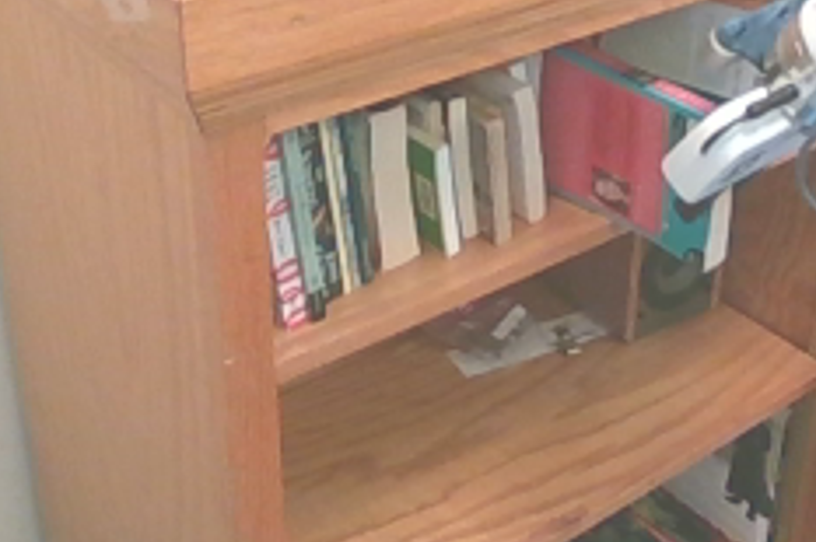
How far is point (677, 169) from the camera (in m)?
0.938
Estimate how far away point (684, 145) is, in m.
0.928
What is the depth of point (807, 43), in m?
0.896
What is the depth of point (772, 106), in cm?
90.7
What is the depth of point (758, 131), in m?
0.911
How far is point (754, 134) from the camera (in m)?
0.909
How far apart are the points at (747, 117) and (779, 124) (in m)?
0.040
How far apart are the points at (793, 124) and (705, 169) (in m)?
0.067
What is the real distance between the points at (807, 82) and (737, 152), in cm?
6.3
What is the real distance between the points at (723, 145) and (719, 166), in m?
0.014
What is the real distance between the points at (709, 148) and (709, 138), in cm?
0.7
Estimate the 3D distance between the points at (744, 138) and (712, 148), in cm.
2.1
